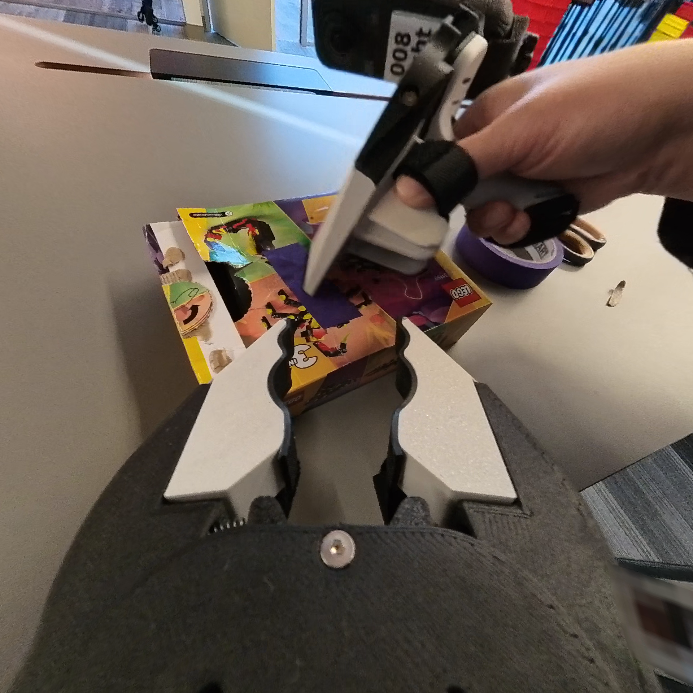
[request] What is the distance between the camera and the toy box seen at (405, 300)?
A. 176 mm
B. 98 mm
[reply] A.
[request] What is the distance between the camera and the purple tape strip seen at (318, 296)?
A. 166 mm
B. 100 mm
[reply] A.
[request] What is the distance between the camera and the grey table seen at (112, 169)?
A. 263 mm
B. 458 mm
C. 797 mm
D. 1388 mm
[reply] A.
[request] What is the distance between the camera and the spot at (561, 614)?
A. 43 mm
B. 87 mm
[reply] A.
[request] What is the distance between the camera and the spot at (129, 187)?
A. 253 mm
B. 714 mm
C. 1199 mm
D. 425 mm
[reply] A.
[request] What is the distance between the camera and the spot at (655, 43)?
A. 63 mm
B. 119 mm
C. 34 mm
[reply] B.
